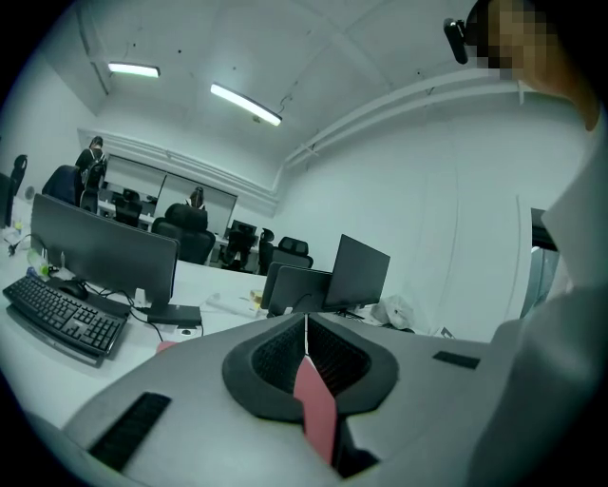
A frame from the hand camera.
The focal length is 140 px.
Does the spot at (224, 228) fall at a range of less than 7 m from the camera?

yes

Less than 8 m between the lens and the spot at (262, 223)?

yes

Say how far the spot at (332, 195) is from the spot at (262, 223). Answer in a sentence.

The spot at (332, 195) and the spot at (262, 223) are 2.15 m apart.

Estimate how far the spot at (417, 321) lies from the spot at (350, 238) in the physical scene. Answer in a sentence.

The distance from the spot at (350, 238) to the spot at (417, 321) is 0.95 m.

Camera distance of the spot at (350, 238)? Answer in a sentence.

The spot at (350, 238) has a depth from the camera of 0.67 m.

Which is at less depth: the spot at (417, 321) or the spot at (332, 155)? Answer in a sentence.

Measured from the camera, the closer of the spot at (417, 321) and the spot at (332, 155) is the spot at (417, 321).

